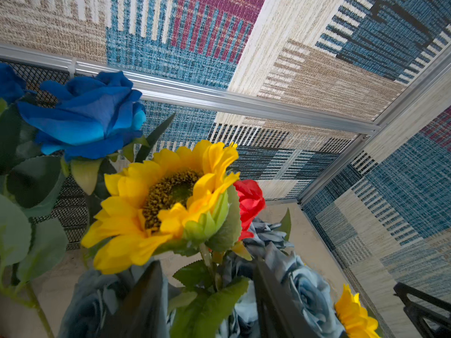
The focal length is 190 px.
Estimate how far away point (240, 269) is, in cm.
17.4
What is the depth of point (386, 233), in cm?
60.5
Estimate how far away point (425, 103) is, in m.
0.527
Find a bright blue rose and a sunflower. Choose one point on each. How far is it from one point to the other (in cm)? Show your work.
Bright blue rose: pixel (95, 120), depth ~ 10.9 cm
Sunflower: pixel (133, 216), depth ~ 9.5 cm
Difference across the image ~ 5.5 cm
Depth difference = 10.9 - 9.5 = 1.4 cm
Straight-line distance = sqrt(difference across the image**2 + depth difference**2) = sqrt(5.5**2 + 1.4**2) = 5.7 cm
